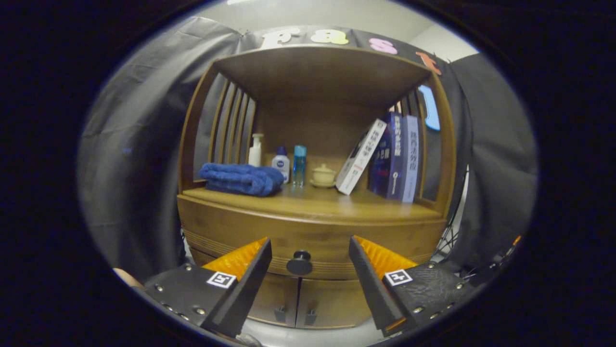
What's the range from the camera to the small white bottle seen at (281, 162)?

51.7 centimetres

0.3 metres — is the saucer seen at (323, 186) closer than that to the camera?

No

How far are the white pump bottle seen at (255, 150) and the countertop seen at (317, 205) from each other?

34.8 centimetres

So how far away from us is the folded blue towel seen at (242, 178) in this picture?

29.7 centimetres

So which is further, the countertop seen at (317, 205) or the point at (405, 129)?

The point at (405, 129)

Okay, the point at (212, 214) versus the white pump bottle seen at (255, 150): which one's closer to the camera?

The point at (212, 214)

